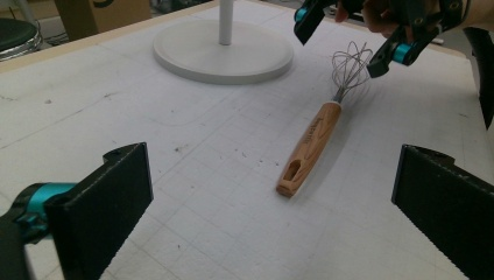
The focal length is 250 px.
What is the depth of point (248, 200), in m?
0.20
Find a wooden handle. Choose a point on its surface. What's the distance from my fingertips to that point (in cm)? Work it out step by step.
Where the fingertips would meet: pixel (268, 156), depth ≈ 11.4 cm
Wooden handle: pixel (311, 145), depth ≈ 21.9 cm
Ahead = object depth − fingertip depth = 21.9 − 11.4 = 10.5 cm
Right of the fingertips ≈ 4.6 cm
Down from the fingertips ≈ -0.3 cm
Total distance = √(ahead² + right² + down²) = √(10.5² + 4.6² + (-0.3)²) = 11.5 cm
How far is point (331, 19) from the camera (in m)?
0.59
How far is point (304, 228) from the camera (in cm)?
18.1
